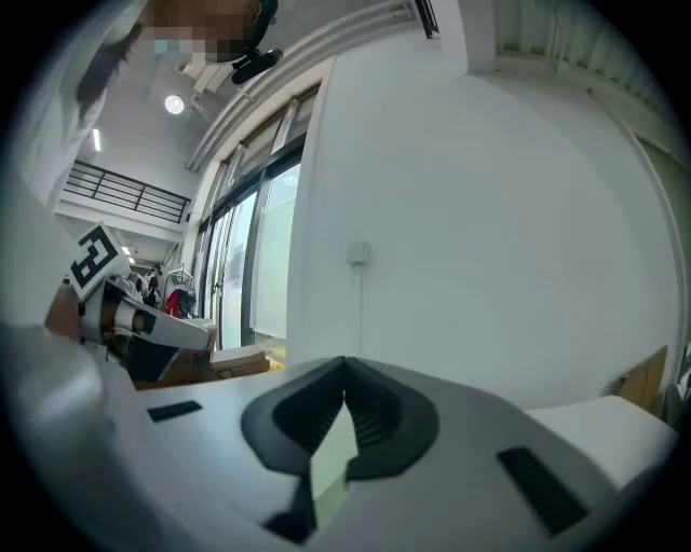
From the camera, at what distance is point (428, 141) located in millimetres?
544

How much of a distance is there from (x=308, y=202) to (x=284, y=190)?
41.31 inches

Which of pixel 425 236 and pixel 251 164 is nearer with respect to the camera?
pixel 425 236

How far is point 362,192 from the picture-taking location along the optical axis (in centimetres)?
66.1

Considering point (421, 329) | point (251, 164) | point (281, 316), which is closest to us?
point (421, 329)

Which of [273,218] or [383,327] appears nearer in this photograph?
[383,327]

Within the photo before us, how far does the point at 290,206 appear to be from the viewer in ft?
4.659

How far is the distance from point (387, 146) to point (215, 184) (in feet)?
15.776

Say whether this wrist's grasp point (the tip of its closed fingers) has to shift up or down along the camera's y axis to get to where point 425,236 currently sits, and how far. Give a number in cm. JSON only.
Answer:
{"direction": "up", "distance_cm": 18.6}

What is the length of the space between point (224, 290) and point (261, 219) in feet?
3.550

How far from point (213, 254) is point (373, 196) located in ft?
9.263

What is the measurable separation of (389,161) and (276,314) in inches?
53.00

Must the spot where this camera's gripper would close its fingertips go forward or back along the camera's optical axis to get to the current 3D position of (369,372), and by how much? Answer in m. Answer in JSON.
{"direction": "back", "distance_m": 0.020}

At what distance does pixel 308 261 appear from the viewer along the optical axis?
2.432ft

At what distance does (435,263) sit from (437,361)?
1.034 feet

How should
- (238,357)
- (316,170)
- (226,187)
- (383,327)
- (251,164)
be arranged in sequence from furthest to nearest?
(226,187), (251,164), (316,170), (238,357), (383,327)

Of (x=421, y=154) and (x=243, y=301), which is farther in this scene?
(x=243, y=301)

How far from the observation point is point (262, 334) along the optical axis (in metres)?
1.373

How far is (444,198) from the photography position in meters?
0.498

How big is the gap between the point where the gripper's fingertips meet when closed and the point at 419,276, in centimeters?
47.3

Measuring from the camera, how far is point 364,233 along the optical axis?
0.630 meters

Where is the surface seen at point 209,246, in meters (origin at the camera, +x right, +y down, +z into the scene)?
(-2.466, -0.516, 2.341)

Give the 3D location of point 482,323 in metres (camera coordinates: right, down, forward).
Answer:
(0.399, 0.146, 0.395)

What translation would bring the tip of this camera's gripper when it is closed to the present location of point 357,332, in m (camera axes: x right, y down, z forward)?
(0.041, 0.160, 0.476)

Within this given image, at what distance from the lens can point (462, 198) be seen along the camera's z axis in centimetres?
46.7

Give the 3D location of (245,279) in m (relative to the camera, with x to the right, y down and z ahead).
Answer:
(-1.037, 0.045, 1.468)

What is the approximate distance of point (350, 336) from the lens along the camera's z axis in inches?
23.33
